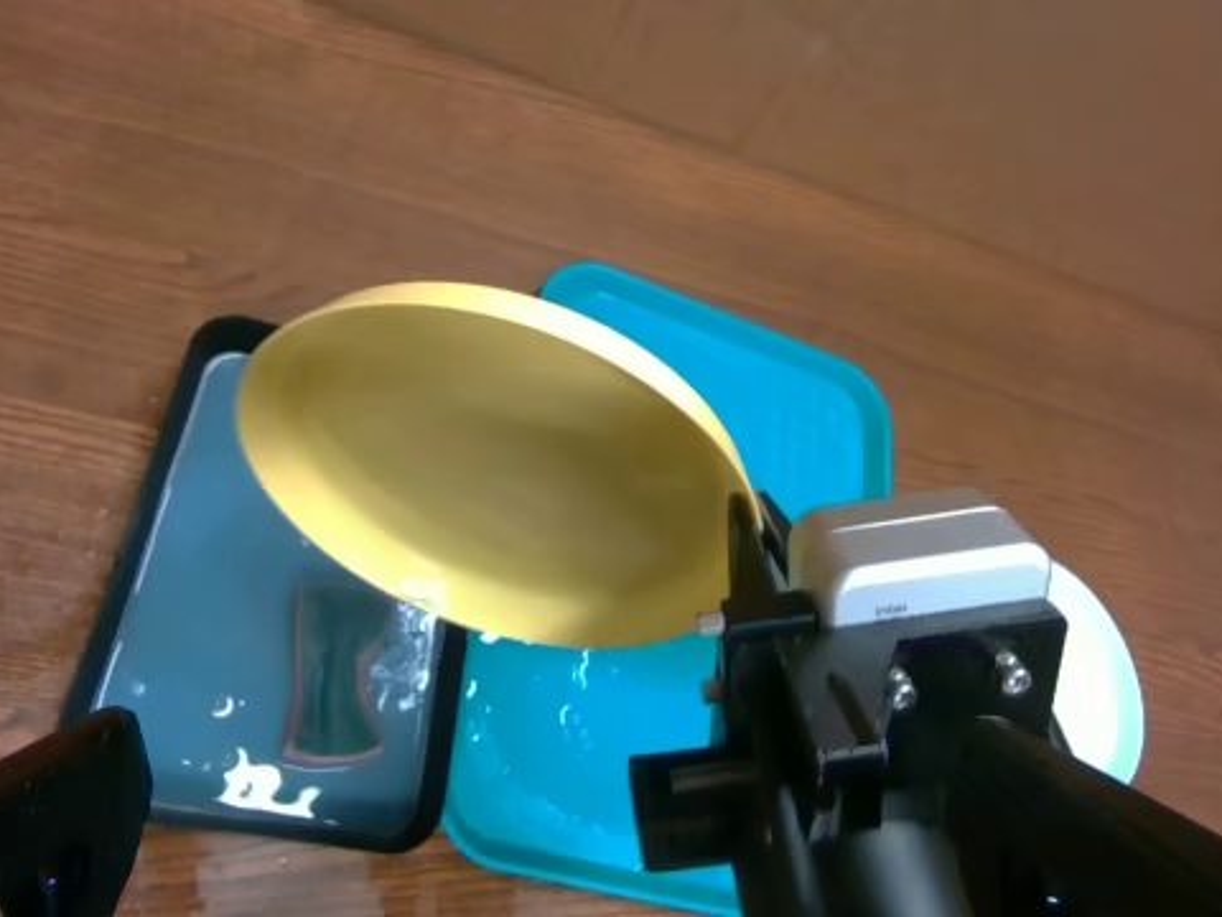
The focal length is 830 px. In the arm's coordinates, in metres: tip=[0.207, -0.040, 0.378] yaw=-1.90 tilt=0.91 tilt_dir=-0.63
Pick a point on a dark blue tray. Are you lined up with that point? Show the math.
Dark blue tray: at (220, 640)
Where the gripper would land if lowered straight down: (273, 794)
Offset right in the picture ≈ -0.038 m
Offset up in the picture ≈ 0.076 m
Picture right, in the arm's axes = (cos(yaw), sin(yaw)) = (cos(-1.90), sin(-1.90)) = (-0.323, -0.946)
Picture up, in the arm's axes = (-sin(yaw), cos(yaw)) = (0.946, -0.323)
Move = offset right × picture right + offset up × picture up = -0.038 × (-0.323, -0.946) + 0.076 × (0.946, -0.323) = (0.084, 0.011) m
New position = tip + move = (0.207, -0.040) + (0.084, 0.011) = (0.291, -0.029) m
Distance to move = √(0.084² + 0.011²) = 0.085 m
Lined up (within 0.02 m)? 0.085 ≥ 0.02, so no
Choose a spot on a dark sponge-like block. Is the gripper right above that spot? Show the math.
Dark sponge-like block: at (339, 673)
Where the gripper would land if lowered straight down: (273, 794)
Offset right in the picture ≈ 0.027 m
Offset up in the picture ≈ 0.062 m
Picture right, in the arm's axes = (cos(yaw), sin(yaw)) = (cos(-1.90), sin(-1.90)) = (-0.323, -0.946)
Picture up, in the arm's axes = (-sin(yaw), cos(yaw)) = (0.946, -0.323)
Move = offset right × picture right + offset up × picture up = 0.027 × (-0.323, -0.946) + 0.062 × (0.946, -0.323) = (0.050, -0.046) m
New position = tip + move = (0.207, -0.040) + (0.050, -0.046) = (0.257, -0.086) m
Distance to move = √(0.050² + (-0.046)²) = 0.068 m
Lined up (within 0.02 m)? 0.068 ≥ 0.02, so no
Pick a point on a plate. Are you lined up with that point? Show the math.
Plate: at (474, 459)
Where the gripper would land if lowered straight down: (273, 794)
Offset right in the picture ≈ 0.039 m
Offset up in the picture ≈ 0.111 m
Picture right, in the arm's axes = (cos(yaw), sin(yaw)) = (cos(-1.90), sin(-1.90)) = (-0.323, -0.946)
Picture up, in the arm's axes = (-sin(yaw), cos(yaw)) = (0.946, -0.323)
Move = offset right × picture right + offset up × picture up = 0.039 × (-0.323, -0.946) + 0.111 × (0.946, -0.323) = (0.092, -0.073) m
New position = tip + move = (0.207, -0.040) + (0.092, -0.073) = (0.299, -0.113) m
Distance to move = √(0.092² + (-0.073)²) = 0.117 m
Lined up (within 0.02 m)? 0.117 ≥ 0.02, so no
